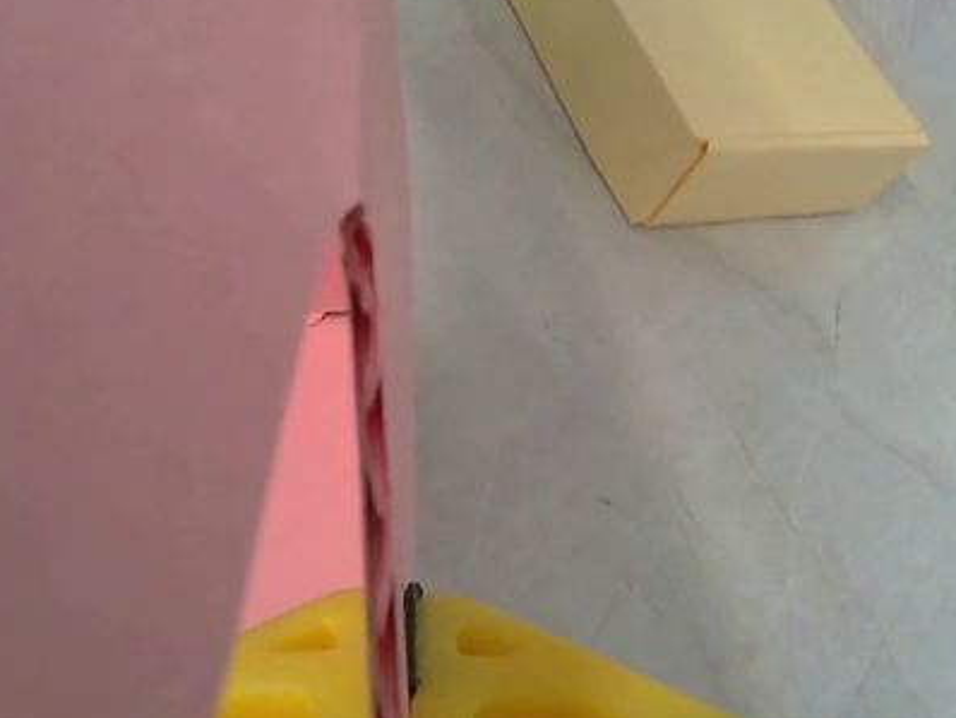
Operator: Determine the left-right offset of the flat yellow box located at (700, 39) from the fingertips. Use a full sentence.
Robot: Compared with the fingertips, the flat yellow box located at (700, 39) sits off to the side by 0.11 m right.
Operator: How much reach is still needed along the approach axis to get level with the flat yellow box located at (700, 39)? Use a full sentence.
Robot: The fingertips would draw level with the flat yellow box located at (700, 39) after a forward move of 0.27 m.
